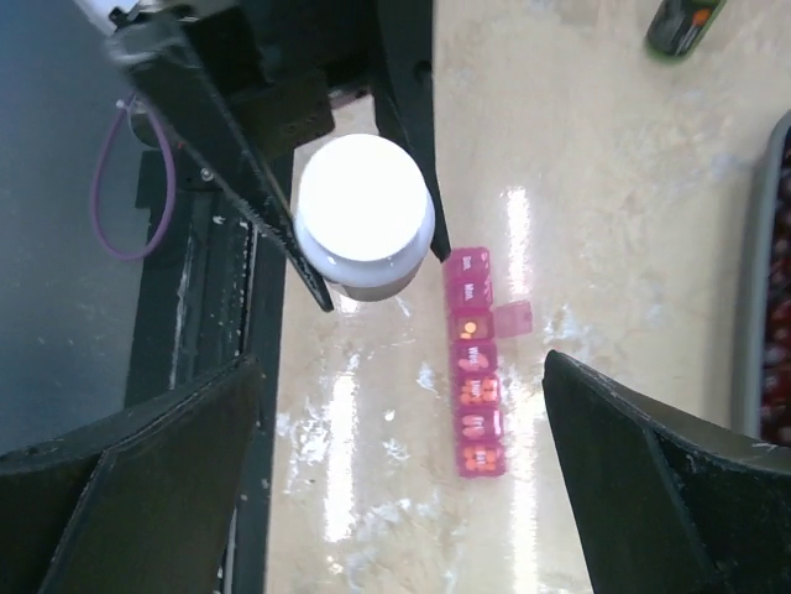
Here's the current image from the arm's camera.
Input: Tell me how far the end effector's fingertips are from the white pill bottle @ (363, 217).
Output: Roughly 45 mm
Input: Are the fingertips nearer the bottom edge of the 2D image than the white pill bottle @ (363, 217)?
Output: Yes
